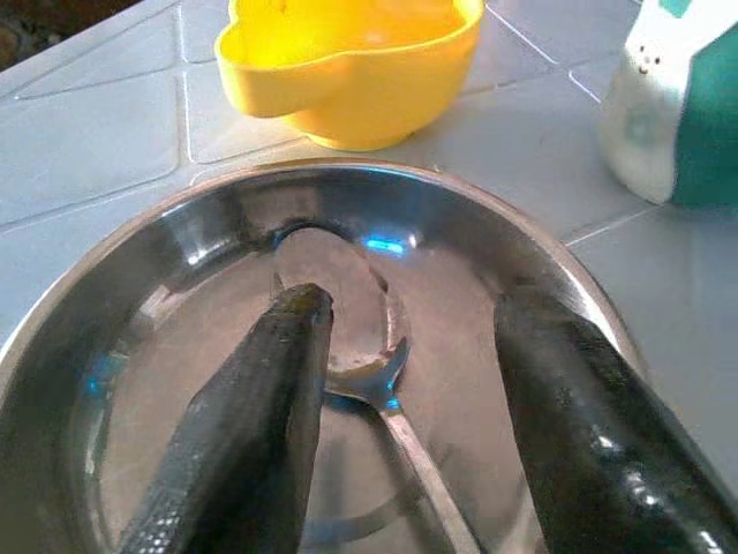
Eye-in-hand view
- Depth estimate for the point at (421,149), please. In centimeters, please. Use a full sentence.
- Measured from the camera, the point at (421,149) is 23.1 centimeters away.
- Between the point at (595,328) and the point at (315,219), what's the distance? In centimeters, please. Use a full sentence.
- The straight-line distance between the point at (595,328) and the point at (315,219) is 11.4 centimeters.
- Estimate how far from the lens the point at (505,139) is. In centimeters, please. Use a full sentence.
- The point at (505,139) is at a depth of 23.7 centimeters.
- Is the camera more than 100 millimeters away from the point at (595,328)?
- No.
